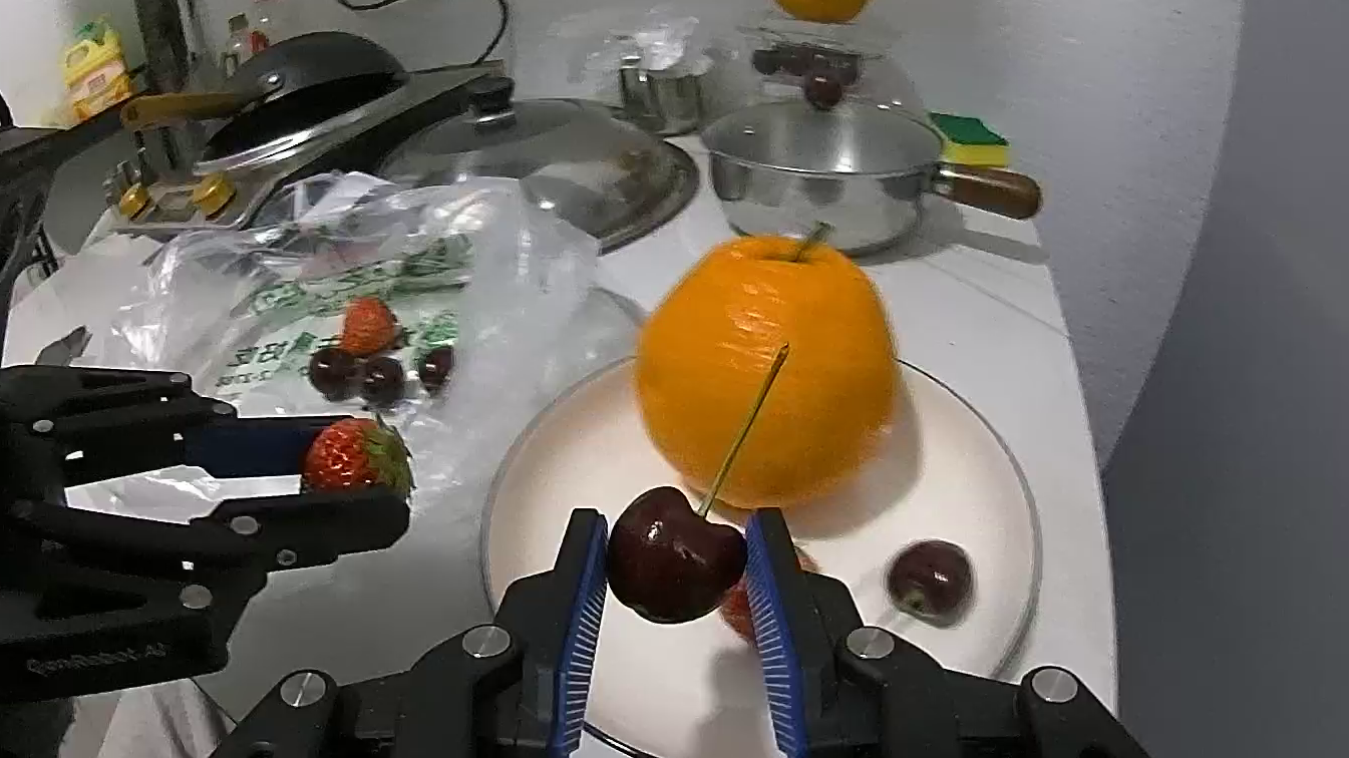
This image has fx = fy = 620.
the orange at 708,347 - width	88 millimetres
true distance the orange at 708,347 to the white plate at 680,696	107 millimetres
